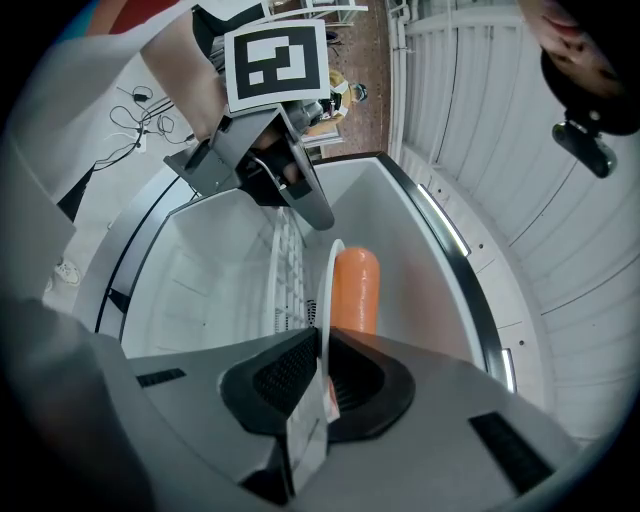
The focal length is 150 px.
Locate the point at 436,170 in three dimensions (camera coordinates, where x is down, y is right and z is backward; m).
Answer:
(-1.125, 1.548, -1.580)

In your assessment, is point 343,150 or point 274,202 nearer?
point 274,202

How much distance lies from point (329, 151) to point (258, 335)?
3009 millimetres

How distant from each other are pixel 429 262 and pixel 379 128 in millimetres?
3008

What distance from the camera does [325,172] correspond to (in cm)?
21.4

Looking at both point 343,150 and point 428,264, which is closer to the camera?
point 428,264

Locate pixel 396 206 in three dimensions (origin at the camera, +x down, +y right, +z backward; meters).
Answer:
(-0.058, 0.092, -0.168)

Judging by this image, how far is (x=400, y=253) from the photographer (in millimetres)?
176

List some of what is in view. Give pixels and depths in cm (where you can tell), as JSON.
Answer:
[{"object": "white wire shelf", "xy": [291, 269]}, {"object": "orange food", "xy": [355, 291], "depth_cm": 12.2}]

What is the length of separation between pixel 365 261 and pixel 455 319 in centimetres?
8.8

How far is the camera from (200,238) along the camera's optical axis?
28.7cm

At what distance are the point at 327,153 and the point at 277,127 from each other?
297.4 centimetres

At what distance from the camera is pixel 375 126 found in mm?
2010

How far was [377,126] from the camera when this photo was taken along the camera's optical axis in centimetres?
200.5

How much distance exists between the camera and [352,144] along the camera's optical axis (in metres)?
2.327

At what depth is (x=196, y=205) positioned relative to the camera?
232mm

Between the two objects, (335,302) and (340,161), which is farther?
(340,161)

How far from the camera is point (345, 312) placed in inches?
4.63
